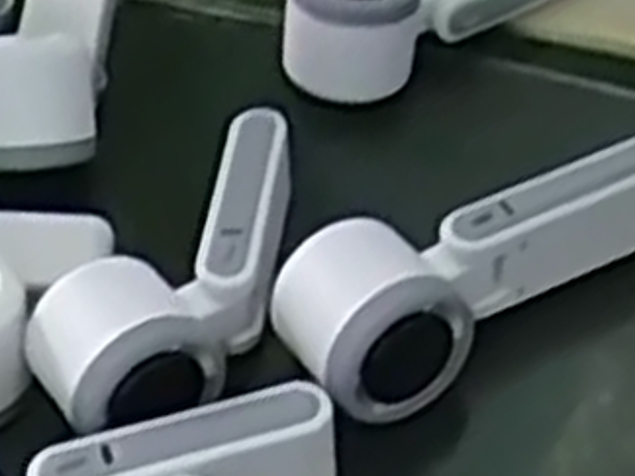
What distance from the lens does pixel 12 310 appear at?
0.565 m

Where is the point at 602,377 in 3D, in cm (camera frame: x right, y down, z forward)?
(11.0, 5.3, 60.2)

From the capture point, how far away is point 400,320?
1.782 feet

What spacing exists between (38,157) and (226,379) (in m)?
0.139

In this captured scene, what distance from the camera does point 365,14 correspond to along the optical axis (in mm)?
659

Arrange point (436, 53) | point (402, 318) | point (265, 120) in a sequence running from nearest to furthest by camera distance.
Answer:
point (402, 318), point (265, 120), point (436, 53)

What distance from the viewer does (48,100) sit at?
65.5 cm

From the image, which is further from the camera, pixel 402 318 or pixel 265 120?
pixel 265 120

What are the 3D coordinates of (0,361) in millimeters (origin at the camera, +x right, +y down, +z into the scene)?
(-115, 45, 567)

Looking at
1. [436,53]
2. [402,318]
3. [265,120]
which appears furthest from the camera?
[436,53]

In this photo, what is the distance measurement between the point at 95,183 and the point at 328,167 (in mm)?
110

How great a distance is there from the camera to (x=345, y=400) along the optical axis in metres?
0.546

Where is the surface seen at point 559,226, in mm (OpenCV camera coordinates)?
(91, -4, 583)

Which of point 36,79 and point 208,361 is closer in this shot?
point 208,361

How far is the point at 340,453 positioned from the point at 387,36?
206 mm

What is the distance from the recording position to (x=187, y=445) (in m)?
0.524

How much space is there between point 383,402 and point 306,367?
3.1cm

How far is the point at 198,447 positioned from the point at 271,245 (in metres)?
0.103

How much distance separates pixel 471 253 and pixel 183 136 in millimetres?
185

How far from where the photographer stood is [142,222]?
67.7 centimetres

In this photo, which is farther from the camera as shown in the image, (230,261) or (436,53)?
(436,53)

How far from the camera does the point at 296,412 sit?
53.7 centimetres

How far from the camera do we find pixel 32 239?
622 mm
